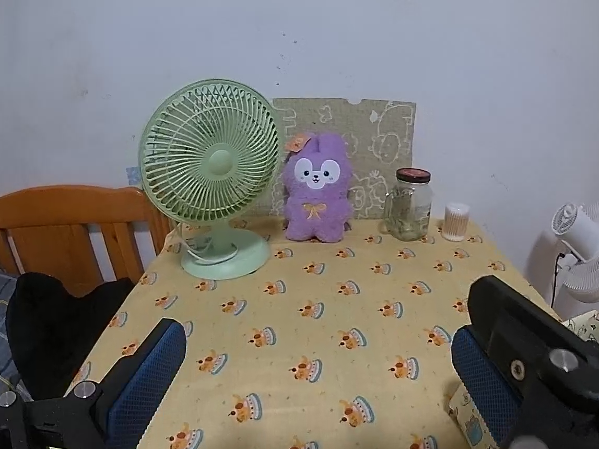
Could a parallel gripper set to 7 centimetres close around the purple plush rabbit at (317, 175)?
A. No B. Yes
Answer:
A.
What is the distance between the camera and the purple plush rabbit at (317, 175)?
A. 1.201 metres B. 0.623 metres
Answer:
B.
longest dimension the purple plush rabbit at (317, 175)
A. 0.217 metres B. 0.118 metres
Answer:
A.
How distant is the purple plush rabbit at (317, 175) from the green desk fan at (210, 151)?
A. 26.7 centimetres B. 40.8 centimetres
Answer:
A.
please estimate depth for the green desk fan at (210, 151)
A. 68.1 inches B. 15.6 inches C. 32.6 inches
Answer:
B.
